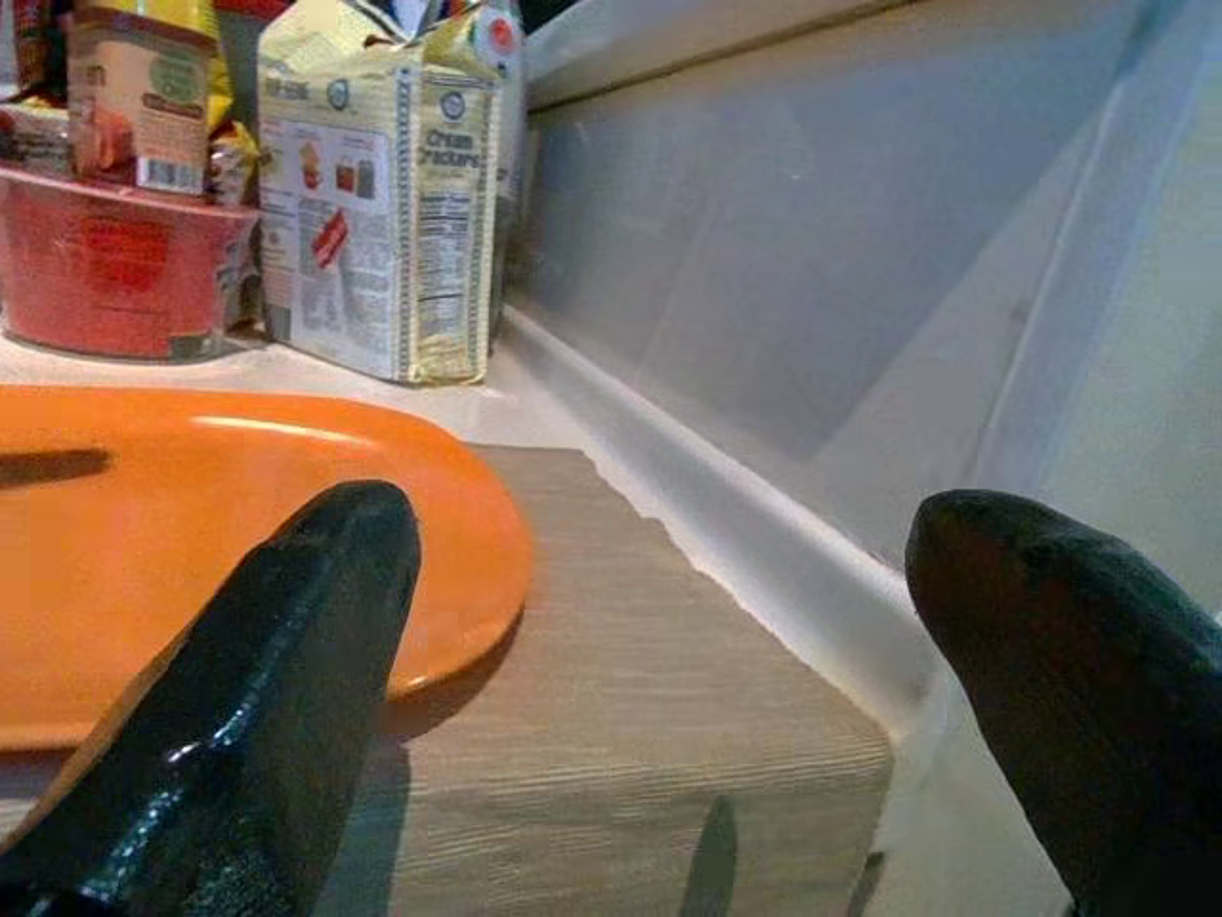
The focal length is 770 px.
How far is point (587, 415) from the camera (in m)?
0.441
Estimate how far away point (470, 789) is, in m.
0.160
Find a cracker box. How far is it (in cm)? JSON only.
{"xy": [394, 199], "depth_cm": 42.3}
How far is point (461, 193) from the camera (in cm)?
45.2
